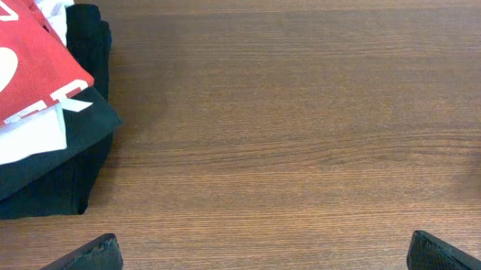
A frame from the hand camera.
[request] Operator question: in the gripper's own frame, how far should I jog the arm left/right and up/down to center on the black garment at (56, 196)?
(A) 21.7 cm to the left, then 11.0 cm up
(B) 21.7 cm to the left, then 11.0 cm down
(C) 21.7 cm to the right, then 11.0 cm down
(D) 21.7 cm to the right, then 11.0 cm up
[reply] (B) 21.7 cm to the left, then 11.0 cm down
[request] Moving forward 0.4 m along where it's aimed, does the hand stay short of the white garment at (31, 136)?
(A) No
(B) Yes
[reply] (A) No
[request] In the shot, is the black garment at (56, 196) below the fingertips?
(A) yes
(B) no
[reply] (B) no
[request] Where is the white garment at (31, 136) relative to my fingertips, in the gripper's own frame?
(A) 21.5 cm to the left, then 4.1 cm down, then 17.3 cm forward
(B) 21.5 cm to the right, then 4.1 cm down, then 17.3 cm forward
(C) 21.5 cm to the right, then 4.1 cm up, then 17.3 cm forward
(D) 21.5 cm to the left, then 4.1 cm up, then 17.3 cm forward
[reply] (A) 21.5 cm to the left, then 4.1 cm down, then 17.3 cm forward
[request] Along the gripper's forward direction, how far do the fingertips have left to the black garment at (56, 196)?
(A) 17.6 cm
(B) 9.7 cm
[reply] (A) 17.6 cm
